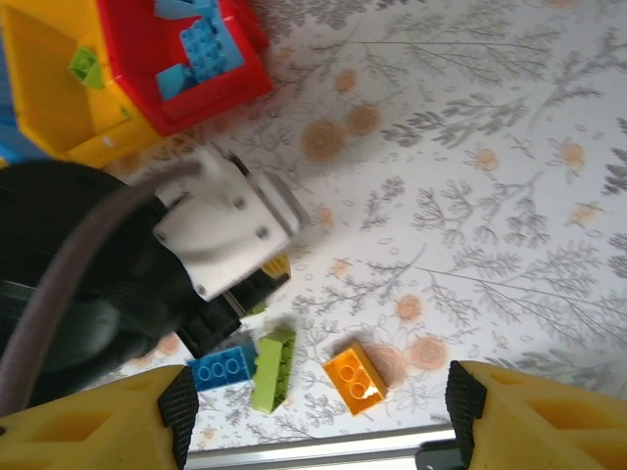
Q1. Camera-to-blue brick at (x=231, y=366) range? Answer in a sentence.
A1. The camera is 34.9 centimeters from the blue brick at (x=231, y=366).

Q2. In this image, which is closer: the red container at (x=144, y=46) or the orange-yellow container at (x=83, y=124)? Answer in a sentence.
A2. That's the red container.

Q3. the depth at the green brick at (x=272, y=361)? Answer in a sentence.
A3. That's 32.2 centimeters.

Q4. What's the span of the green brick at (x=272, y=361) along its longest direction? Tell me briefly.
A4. close to 6.9 centimeters

